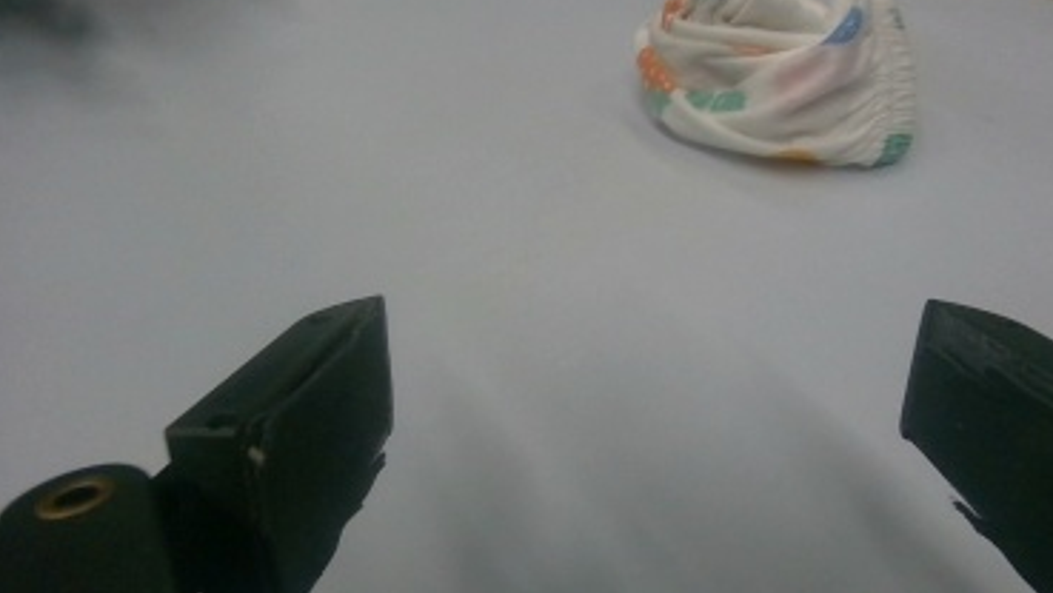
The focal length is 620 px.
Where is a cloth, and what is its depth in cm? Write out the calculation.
Position in the image: (774, 72)
Edges: (641, 53), (913, 84)
Apparent size = √((913 - 641)² + (84 - 53)²) = 274 px
Real size ≈ 10.1 cm
Depth = focal length · real size / apparent size = 620 · 10.1 / 274 = 22.9 cm
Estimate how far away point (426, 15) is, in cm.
31.1
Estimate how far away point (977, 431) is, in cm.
7.8
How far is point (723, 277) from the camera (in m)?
0.20
